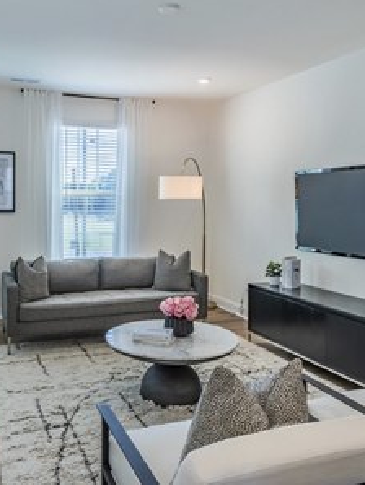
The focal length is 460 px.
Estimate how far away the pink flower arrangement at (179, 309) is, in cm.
340.4
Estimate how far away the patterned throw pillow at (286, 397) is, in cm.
156.2
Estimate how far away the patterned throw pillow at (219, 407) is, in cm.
144.5
